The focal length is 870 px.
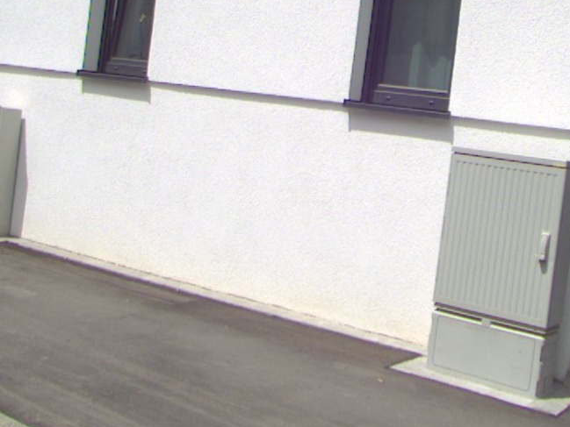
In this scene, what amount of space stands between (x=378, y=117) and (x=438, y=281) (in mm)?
1211

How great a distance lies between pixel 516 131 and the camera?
569 cm

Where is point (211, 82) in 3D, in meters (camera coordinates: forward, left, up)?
(7.13, 0.60, 1.05)

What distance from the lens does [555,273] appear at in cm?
501

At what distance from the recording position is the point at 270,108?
6.84 meters

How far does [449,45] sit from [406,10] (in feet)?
1.52

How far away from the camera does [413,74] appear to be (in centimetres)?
652

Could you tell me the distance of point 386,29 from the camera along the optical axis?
645cm

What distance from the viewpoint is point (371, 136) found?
20.7 feet

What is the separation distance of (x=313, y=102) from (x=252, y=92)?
1.85 feet

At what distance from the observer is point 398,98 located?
6.36 meters

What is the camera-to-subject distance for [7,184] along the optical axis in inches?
332

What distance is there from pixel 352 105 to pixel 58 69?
3.67 metres

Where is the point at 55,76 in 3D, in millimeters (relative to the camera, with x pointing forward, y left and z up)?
(8256, 2151, 1254)

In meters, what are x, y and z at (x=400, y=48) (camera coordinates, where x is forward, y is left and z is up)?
(6.62, -0.91, 1.24)

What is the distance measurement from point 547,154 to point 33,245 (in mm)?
4910

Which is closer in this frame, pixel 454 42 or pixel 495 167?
pixel 495 167

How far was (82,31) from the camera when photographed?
8.01m

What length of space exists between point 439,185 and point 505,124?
2.11ft
